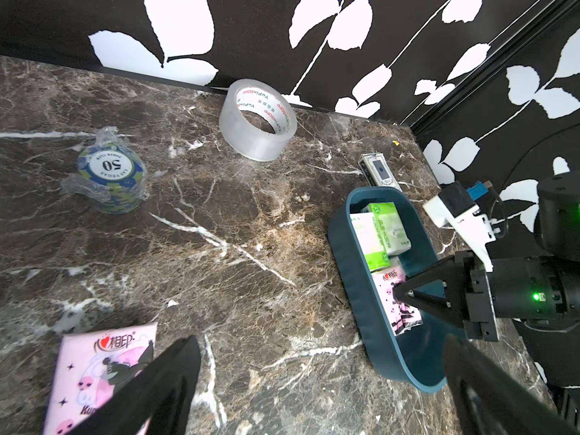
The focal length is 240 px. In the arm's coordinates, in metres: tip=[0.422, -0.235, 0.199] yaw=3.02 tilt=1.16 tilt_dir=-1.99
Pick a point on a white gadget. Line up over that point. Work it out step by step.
White gadget: pixel (379, 169)
Spot straight below the gripper: (214, 372)
Offset right in the image ≈ 0.228 m
Offset up in the image ≈ 0.328 m
Image right, in the arm's axes = (cos(yaw), sin(yaw)) = (cos(3.02), sin(3.02)) = (-0.993, 0.121)
Image up, in the arm's axes = (-sin(yaw), cos(yaw)) = (-0.121, -0.993)
Move = offset right × image right + offset up × image up = 0.228 × (-0.993, 0.121) + 0.328 × (-0.121, -0.993) = (-0.266, -0.298) m
Target = tip + move = (0.422, -0.235) + (-0.266, -0.298) = (0.156, -0.533) m
Distance to move = √((-0.266)² + (-0.298)²) = 0.399 m
Already lined up (within 0.02 m)? 0.399 ≥ 0.02, so no
